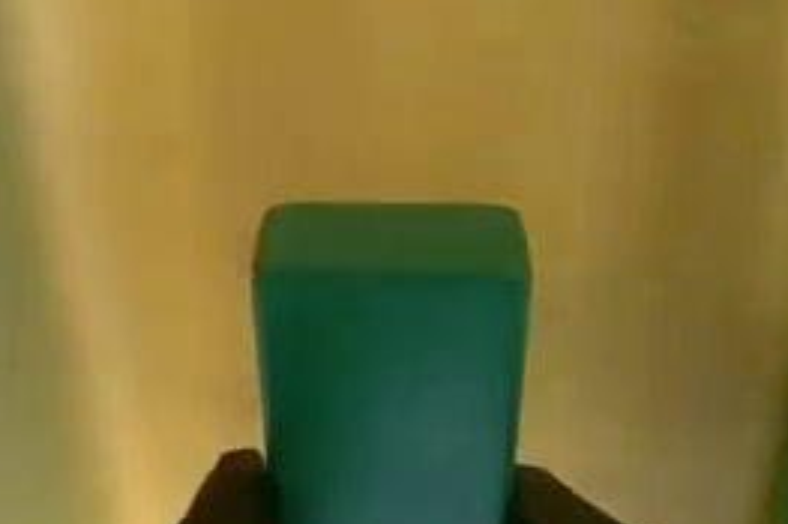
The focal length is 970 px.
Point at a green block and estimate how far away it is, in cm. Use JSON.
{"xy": [388, 279], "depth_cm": 8.1}
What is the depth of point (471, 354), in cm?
8.3
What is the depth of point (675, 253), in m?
0.112
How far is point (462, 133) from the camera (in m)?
0.113
